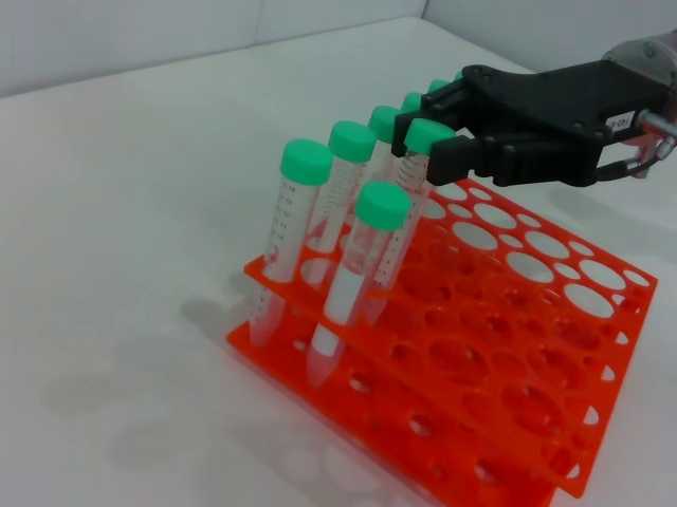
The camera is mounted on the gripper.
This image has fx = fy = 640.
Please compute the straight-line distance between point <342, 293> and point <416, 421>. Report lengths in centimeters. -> Roughly 8.6cm in a straight line.
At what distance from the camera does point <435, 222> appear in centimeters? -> I'd say 39.4cm.
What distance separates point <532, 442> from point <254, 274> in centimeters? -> ~13.8cm
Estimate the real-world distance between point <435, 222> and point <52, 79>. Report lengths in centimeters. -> It's about 31.0cm.
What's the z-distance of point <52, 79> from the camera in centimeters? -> It's 48.9cm away.
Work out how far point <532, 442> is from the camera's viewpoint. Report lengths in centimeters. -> The camera is 26.1cm from point <532, 442>.
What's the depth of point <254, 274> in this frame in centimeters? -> 29.6cm or so.
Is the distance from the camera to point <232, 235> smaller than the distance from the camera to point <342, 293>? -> no
